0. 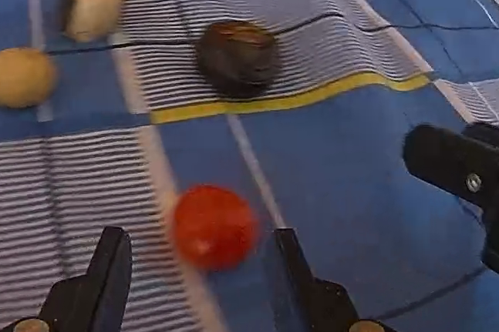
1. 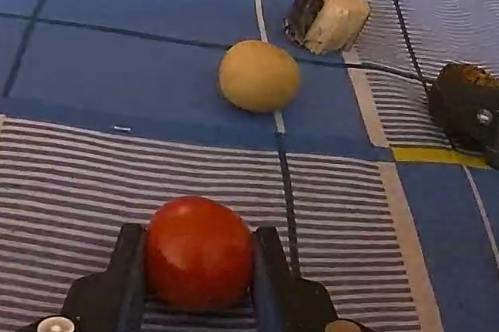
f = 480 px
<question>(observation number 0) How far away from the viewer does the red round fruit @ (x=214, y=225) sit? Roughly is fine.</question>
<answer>The camera is 15 centimeters from the red round fruit @ (x=214, y=225).</answer>
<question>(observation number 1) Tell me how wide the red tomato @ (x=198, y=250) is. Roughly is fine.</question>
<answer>About 3 centimeters, judging by the image.</answer>
